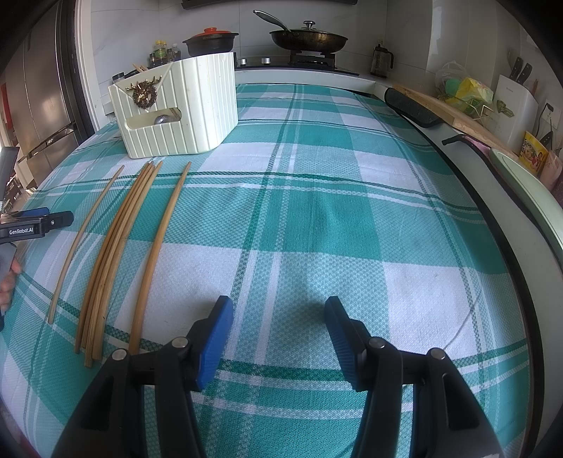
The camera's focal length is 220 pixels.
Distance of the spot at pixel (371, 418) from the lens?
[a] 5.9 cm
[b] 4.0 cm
b
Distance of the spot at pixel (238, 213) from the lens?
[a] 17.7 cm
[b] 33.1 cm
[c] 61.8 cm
a
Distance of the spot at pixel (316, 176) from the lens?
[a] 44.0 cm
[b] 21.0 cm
b
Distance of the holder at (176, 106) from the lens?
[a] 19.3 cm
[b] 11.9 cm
a
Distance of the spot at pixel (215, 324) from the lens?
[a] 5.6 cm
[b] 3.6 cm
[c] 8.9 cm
c
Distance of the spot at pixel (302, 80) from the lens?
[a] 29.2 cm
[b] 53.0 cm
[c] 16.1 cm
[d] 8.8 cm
b
